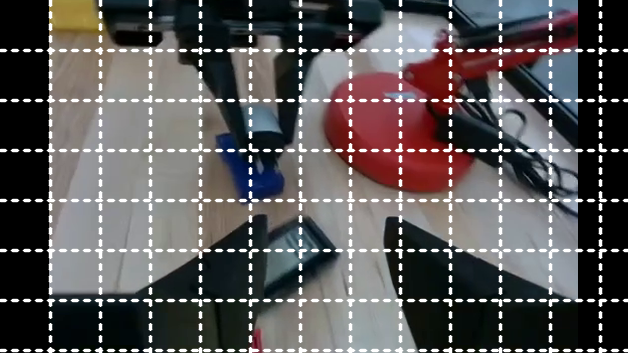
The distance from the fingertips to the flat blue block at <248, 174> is 5.4 inches.
